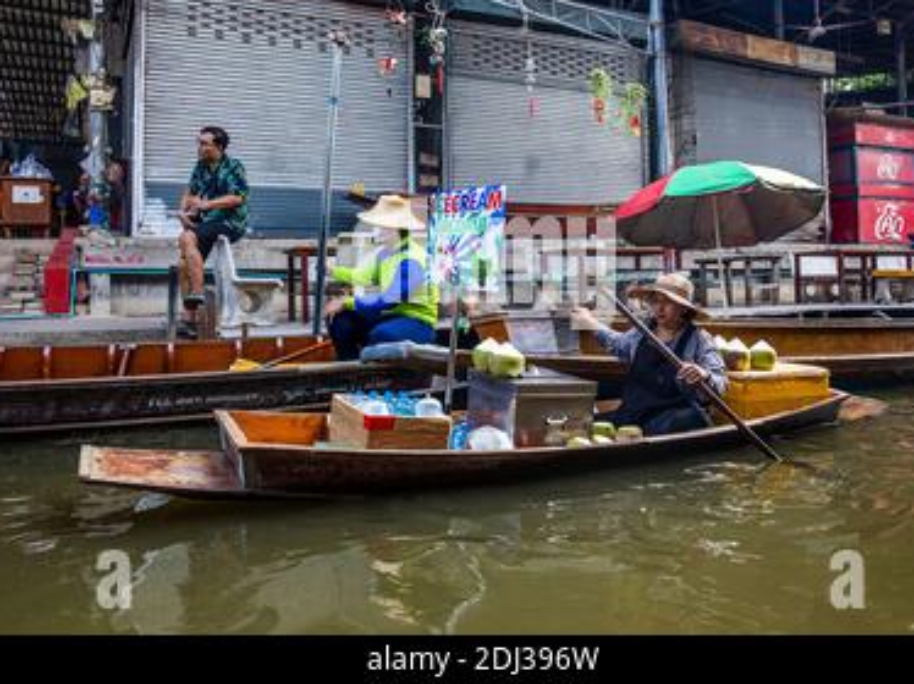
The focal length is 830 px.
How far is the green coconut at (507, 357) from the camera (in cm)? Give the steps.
Endpoints: (489, 362), (526, 361)
Actual size ≈ 22.4 cm
Apparent size = √((526 - 489)² + (362 - 361)²) = 37 px
Distance = focal length · actual size / apparent size = 830 · 22.4 / 37 = 502.5 cm
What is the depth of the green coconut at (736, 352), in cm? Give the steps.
Endpoints: (736, 337), (736, 371)
Actual size ≈ 26.1 cm
Apparent size = 371 - 337 = 34 px
Distance = focal length · actual size / apparent size = 830 · 26.1 / 34 = 637.1 cm
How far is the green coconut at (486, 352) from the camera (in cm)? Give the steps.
Endpoints: (490, 337), (477, 371)
Actual size ≈ 22.8 cm
Apparent size = √((490 - 477)² + (371 - 337)²) = 36 px
Distance = focal length · actual size / apparent size = 830 · 22.8 / 36 = 525.7 cm
